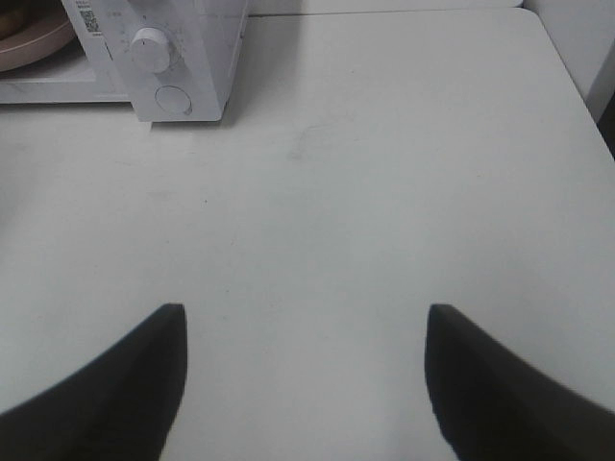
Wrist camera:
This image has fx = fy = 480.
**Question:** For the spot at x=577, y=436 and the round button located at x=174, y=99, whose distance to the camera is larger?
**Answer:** round button located at x=174, y=99

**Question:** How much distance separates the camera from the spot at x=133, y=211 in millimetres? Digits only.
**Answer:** 466

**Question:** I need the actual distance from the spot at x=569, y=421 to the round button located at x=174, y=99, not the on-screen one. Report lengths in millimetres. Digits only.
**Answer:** 486

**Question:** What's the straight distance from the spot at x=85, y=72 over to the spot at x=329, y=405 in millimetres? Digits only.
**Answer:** 419

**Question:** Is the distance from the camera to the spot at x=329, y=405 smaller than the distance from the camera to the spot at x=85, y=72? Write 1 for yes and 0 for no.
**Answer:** 1

